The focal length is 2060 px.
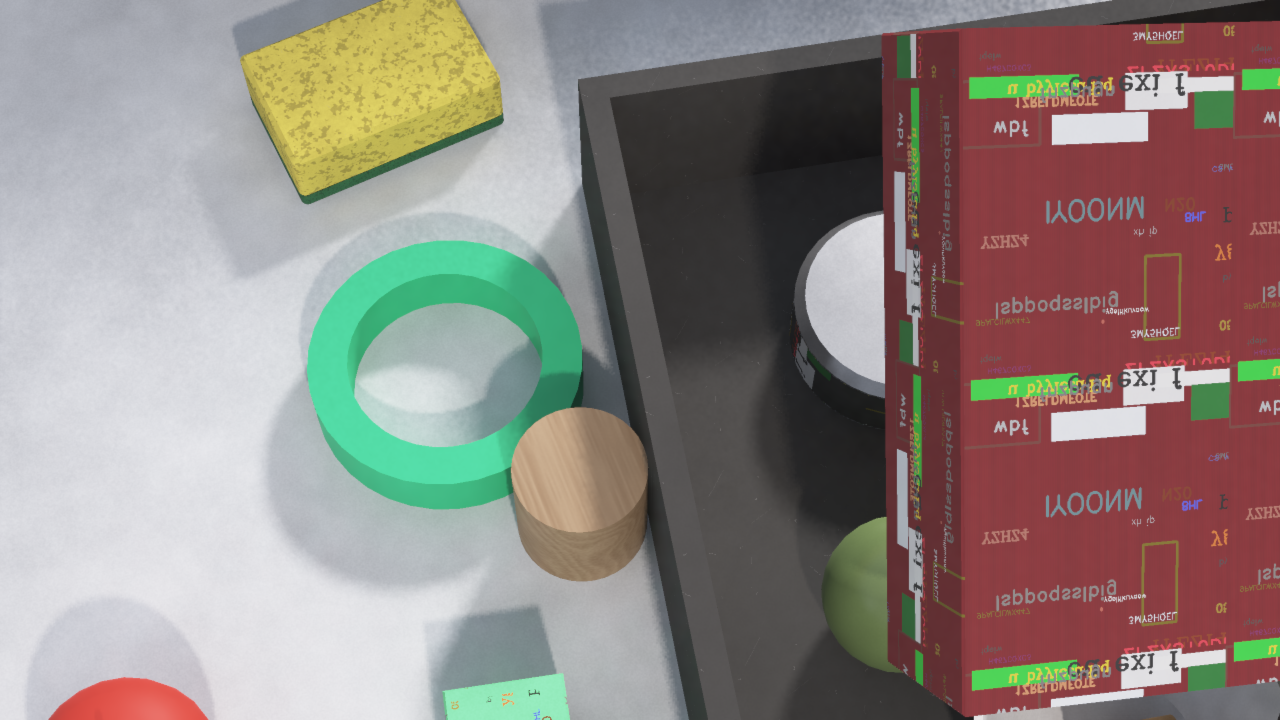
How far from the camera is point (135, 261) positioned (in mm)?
848

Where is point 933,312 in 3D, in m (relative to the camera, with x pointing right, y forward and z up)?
(0.087, 0.607, 0.014)

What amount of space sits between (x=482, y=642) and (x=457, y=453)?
7.2 cm

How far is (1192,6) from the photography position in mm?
817

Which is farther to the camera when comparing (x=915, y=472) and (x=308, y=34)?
(x=308, y=34)

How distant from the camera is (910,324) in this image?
2.051ft

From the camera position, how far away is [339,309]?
810 millimetres

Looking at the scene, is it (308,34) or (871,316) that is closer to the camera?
(871,316)

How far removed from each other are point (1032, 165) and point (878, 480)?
23.7 cm

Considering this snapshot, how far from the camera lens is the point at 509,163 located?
871 millimetres

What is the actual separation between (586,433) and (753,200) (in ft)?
0.50

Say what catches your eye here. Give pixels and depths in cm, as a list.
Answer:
- sponge (372, 92): 84.7 cm

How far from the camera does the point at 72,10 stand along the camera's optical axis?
90.7 centimetres

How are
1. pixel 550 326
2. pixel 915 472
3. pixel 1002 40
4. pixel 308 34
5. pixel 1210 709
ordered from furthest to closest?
1. pixel 308 34
2. pixel 550 326
3. pixel 1210 709
4. pixel 915 472
5. pixel 1002 40

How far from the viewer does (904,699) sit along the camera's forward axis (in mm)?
760

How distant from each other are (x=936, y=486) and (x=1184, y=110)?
5.17 inches

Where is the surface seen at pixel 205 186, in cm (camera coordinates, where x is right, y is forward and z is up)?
(-18.3, 86.5, 7.3)

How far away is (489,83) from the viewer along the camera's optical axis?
2.790 ft
